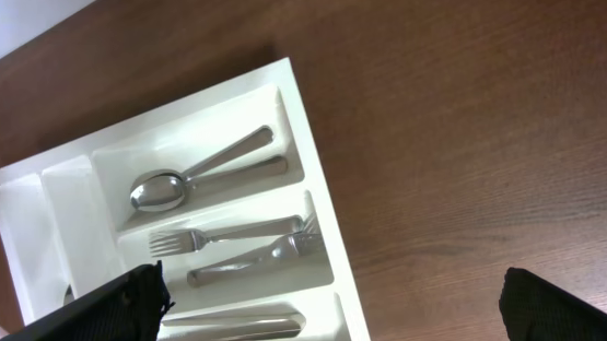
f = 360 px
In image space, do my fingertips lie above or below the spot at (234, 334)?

The fingertips appear above the spot at (234, 334) in the image.

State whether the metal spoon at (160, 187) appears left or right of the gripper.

left

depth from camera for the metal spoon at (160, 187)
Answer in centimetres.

Depth: 41.2 cm.

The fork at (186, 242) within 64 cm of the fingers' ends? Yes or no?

yes

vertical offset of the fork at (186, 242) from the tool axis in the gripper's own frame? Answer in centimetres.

It's 19.9 cm down.

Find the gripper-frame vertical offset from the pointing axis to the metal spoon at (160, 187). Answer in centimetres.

Shift 13.5 cm down.

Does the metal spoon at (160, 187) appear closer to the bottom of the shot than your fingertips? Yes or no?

No.

